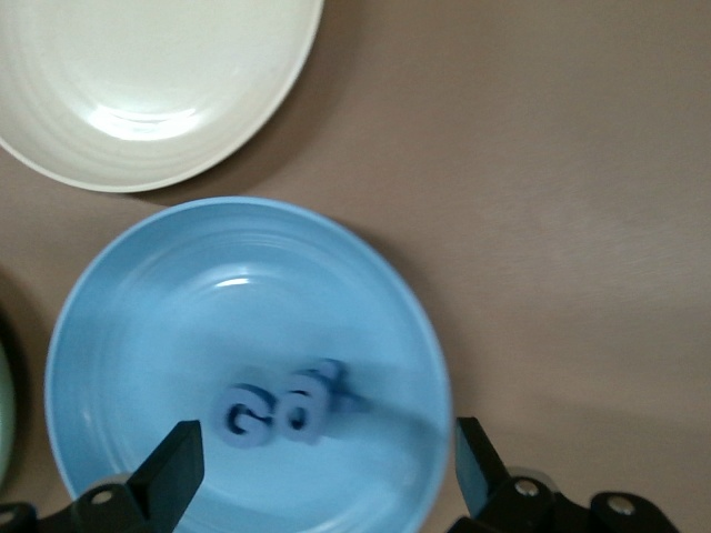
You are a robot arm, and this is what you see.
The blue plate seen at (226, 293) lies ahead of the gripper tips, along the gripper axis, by 6cm.
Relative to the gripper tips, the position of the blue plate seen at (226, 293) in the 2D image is higher.
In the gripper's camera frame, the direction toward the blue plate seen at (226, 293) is up.
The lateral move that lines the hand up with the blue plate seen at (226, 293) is 6cm to the left.
